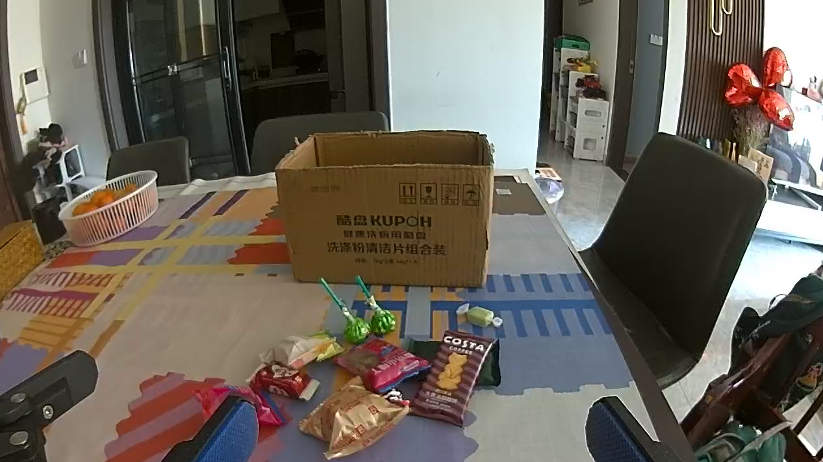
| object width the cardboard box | 23.2 centimetres |
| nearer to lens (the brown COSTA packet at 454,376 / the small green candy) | the brown COSTA packet |
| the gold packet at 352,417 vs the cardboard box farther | the cardboard box |
